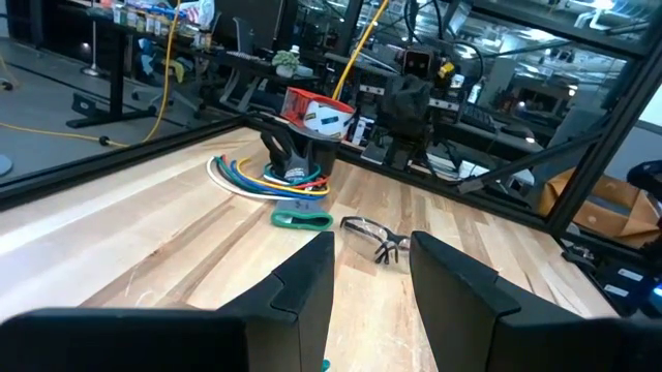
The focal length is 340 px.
What is the direct line distance between pixel (x=515, y=229) and pixel (x=499, y=61), in centimetres?
Answer:
around 339.9cm
Can you tell how far pixel (x=499, y=61) is from the camera, in centimetres?
Answer:
around 346.9cm
Pixel (x=151, y=105) or pixel (x=399, y=277), farther from camera?
Answer:
pixel (x=151, y=105)
depth check: pixel (x=32, y=287) beyond pixel (x=126, y=105)?
Answer:
no
Guess how far pixel (x=647, y=235) is from the lens. Give it in centimetres.
Answer:
around 117.2cm
